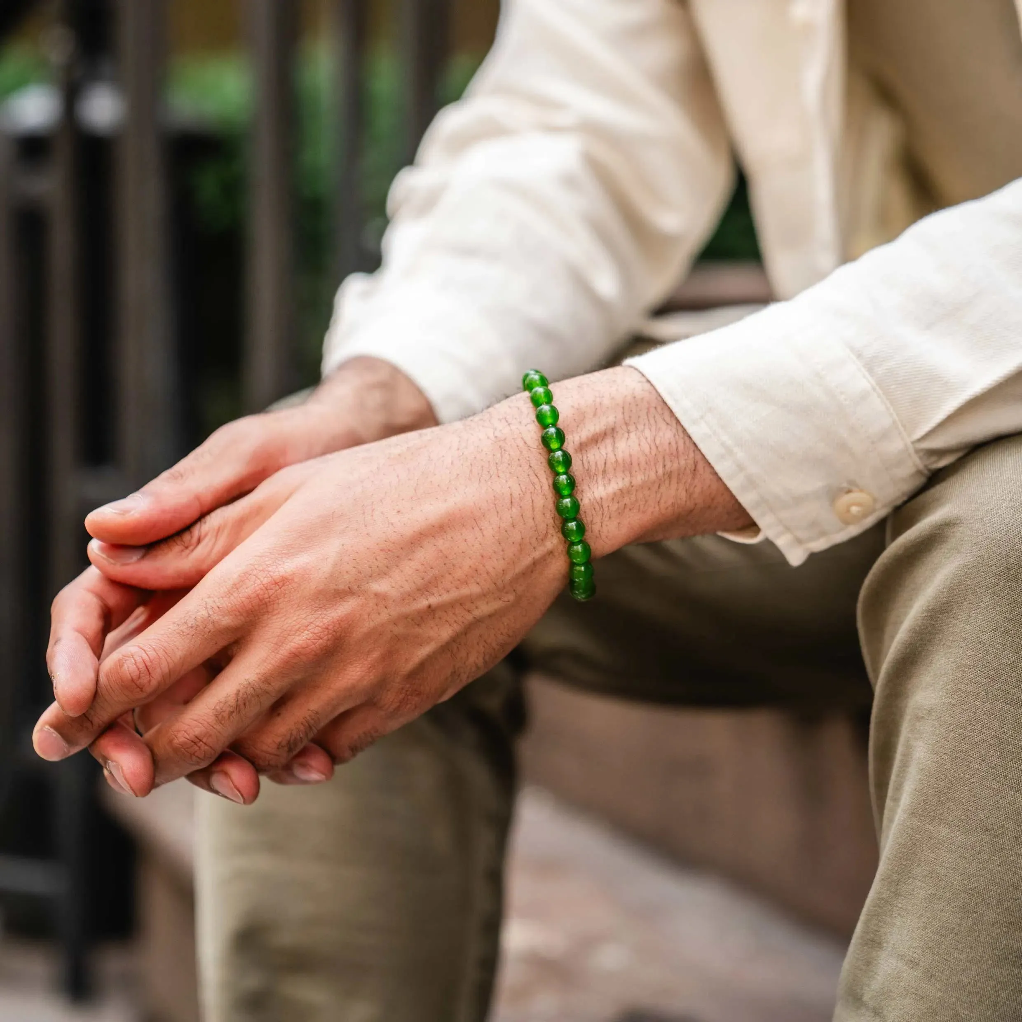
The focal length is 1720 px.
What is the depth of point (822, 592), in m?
0.56
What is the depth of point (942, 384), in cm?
48.4
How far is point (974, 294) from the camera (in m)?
0.49
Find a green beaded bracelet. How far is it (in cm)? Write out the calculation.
Position in the image: (562, 486)
Edge pixels: (535, 369), (589, 598)
Span in the image = √((589 - 535)² + (598 - 369)²) = 235 px
Actual span ≈ 6.8 cm
Depth = focal length · actual span / span in the image = 1720 · 6.8 / 235 = 49.8 cm
